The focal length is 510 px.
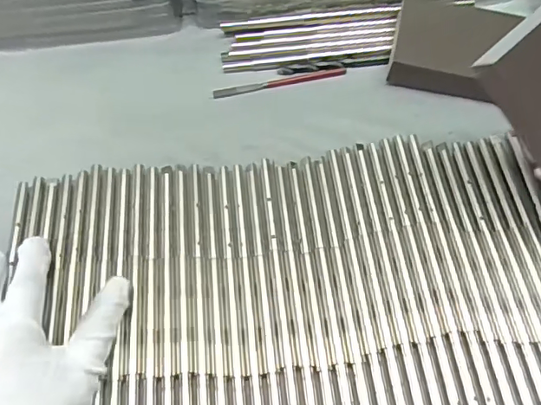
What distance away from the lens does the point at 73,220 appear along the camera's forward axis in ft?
1.130

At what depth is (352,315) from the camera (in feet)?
1.015

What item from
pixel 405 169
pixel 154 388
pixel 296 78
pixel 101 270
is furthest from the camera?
pixel 296 78

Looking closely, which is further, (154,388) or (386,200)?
(386,200)

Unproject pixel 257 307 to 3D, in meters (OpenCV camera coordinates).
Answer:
(-0.008, 0.064, 0.312)

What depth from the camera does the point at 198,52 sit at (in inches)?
16.60

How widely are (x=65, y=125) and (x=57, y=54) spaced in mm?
82

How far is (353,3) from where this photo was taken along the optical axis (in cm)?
43.1

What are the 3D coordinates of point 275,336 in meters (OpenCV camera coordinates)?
(0.003, 0.080, 0.303)

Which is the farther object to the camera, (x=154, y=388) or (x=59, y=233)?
(x=59, y=233)

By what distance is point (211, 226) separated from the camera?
13.44 inches

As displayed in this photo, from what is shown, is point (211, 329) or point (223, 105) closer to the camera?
point (211, 329)

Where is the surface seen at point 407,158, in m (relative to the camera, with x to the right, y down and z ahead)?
(0.098, -0.031, 0.365)

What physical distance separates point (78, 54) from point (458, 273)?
347 mm

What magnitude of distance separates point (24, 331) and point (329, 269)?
0.177m

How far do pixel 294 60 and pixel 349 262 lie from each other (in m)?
0.180

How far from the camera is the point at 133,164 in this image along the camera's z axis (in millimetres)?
365

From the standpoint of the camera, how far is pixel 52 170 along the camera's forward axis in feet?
1.200

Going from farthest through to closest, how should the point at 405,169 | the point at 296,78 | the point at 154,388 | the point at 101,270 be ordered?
the point at 296,78 > the point at 405,169 > the point at 101,270 > the point at 154,388

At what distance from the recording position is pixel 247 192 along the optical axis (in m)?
0.353

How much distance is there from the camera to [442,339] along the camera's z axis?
0.301m

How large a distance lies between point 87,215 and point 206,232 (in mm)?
83

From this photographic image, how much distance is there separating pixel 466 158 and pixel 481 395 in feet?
0.526
